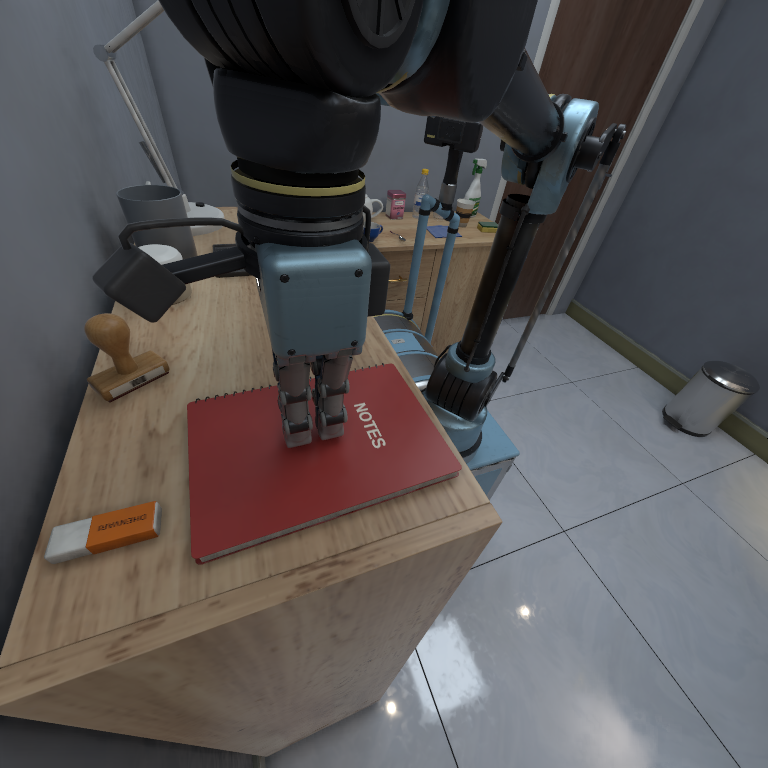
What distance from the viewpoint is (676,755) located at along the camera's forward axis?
1.005m

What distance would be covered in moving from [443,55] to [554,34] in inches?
84.93

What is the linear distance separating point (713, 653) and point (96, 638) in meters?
1.818

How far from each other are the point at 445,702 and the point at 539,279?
250.7 cm

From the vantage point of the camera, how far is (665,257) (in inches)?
85.77

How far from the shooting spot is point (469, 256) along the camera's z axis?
166.5 cm

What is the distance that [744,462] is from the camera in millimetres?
1875

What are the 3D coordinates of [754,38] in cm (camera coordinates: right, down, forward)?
(177.3, -165.3, 167.1)

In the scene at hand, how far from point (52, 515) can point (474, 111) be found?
14.90 inches

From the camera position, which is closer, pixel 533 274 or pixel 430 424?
pixel 430 424

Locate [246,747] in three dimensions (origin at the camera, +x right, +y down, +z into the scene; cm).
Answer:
(-25.3, 66.9, 64.3)

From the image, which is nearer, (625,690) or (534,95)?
(534,95)

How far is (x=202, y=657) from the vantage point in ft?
0.779

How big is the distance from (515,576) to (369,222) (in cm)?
148.7

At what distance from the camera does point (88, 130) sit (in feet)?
1.701

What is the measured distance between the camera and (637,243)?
2317mm

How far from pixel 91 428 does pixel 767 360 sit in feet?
8.942

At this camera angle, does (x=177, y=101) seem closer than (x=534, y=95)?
No

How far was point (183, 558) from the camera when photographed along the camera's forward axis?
236 millimetres

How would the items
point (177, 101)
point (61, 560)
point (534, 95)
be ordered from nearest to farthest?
1. point (61, 560)
2. point (534, 95)
3. point (177, 101)

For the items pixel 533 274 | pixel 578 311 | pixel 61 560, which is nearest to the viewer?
pixel 61 560

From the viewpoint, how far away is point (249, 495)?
262mm

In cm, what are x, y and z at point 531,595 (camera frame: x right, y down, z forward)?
(54.2, 77.7, 128.3)
